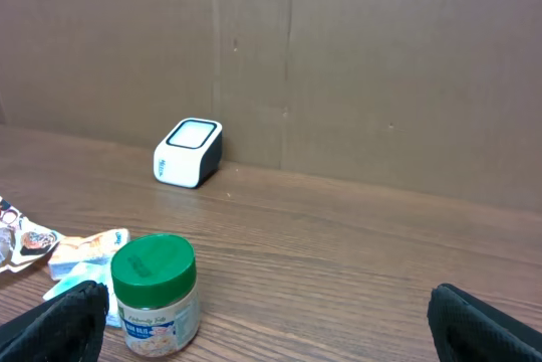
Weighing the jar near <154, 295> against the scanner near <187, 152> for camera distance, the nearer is the jar.
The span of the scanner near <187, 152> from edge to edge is 115 millimetres.
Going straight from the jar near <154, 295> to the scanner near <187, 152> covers 339 millimetres.
